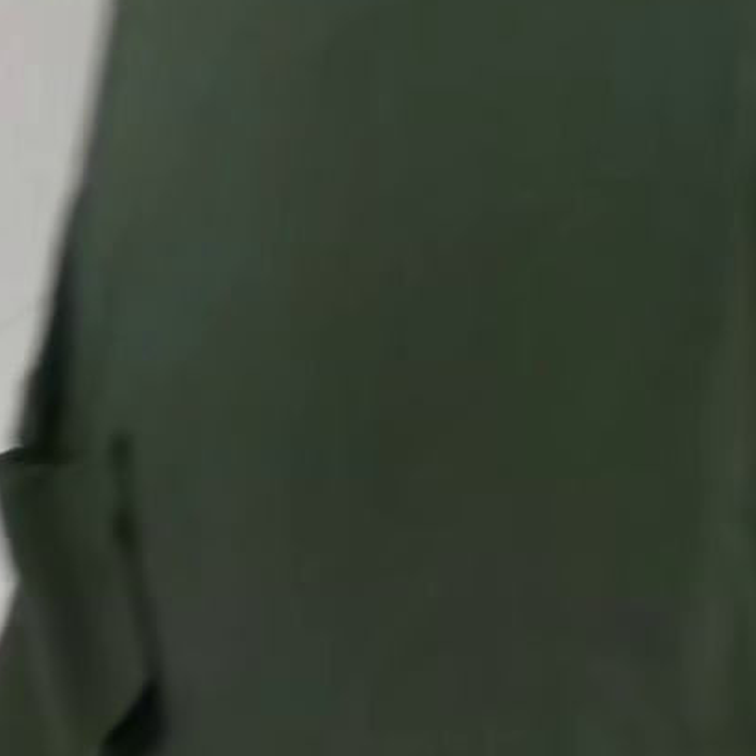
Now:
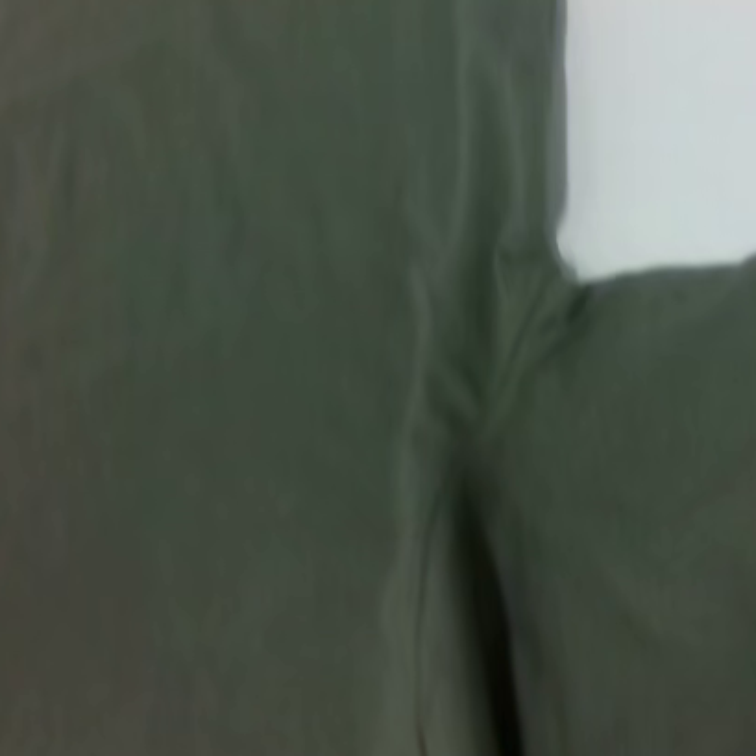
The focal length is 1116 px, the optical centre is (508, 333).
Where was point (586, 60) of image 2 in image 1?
out of view
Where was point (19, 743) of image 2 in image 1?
[436, 514]
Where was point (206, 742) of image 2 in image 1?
[597, 502]
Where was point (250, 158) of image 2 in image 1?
out of view
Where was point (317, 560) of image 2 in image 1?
[687, 343]
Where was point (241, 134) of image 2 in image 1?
out of view
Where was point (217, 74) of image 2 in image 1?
out of view
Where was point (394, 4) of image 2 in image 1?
out of view
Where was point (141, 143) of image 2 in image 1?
out of view
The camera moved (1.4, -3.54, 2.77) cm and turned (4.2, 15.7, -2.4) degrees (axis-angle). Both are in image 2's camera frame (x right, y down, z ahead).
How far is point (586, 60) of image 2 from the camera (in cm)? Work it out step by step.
In image 1: out of view, so can't triangulate
Estimated depth: about 34.4 cm
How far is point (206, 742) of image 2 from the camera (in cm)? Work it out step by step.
In image 1: (597, 502)
Lens distortion: small
Without the rotation = (597, 502) rotated by (-4.2, -15.7, 2.4) degrees = (278, 588)
Parallax in y = 588 - 742 = -154 px
Pixels from centre = 588 - 333 = 255 px
Depth = (focal length * move down - pixels from centre * move ahead) / parallax = (1116 * (-3.54) - 255 * 2.77) / (-154) = (-3950.64 - 706.35) / (-154) = -4656.99 / (-154) = 30.2 cm
